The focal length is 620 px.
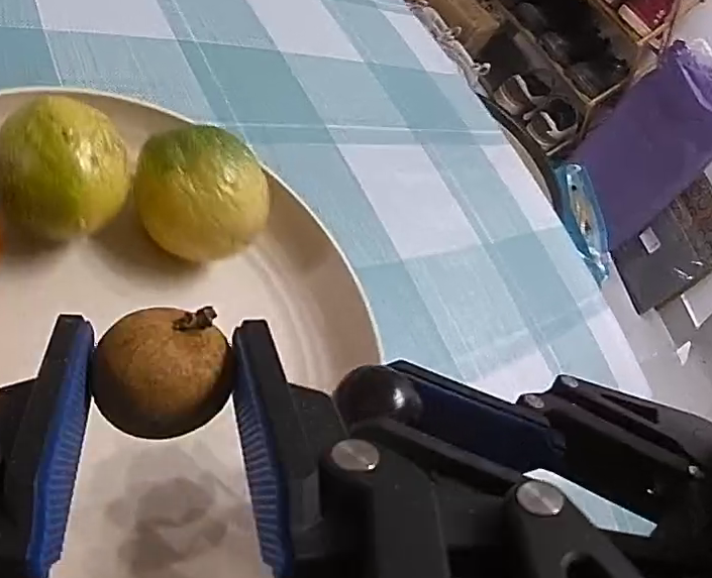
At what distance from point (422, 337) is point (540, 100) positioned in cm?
175.3

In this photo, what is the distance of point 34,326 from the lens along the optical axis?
20.5cm

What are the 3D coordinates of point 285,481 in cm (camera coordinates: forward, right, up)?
(8.1, -0.8, -2.6)

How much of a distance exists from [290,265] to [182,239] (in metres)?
0.063

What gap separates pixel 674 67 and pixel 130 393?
1.790 m

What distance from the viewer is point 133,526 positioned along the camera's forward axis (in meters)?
0.195

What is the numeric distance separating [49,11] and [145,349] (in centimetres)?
28.1

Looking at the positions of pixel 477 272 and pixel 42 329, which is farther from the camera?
pixel 477 272

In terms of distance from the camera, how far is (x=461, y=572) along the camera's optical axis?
0.079 meters

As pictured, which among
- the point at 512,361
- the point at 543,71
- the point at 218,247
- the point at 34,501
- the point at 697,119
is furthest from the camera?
the point at 543,71

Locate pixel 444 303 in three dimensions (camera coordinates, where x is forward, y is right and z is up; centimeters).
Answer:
(36.7, 5.3, -0.9)

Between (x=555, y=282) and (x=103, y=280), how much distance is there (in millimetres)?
346

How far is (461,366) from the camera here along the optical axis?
0.347 metres

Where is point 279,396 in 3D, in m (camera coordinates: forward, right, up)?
(0.098, -0.012, -0.017)

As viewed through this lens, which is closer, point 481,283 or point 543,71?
point 481,283

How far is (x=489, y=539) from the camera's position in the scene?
0.257ft

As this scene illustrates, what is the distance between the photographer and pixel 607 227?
1801 millimetres

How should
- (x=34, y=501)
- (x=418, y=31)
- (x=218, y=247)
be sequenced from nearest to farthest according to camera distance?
(x=34, y=501) < (x=218, y=247) < (x=418, y=31)

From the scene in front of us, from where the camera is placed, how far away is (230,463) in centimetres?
22.9

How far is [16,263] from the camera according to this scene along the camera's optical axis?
0.691ft

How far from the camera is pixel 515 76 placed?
1.897 meters

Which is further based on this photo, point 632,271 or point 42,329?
point 632,271

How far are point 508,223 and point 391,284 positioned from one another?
0.162 metres
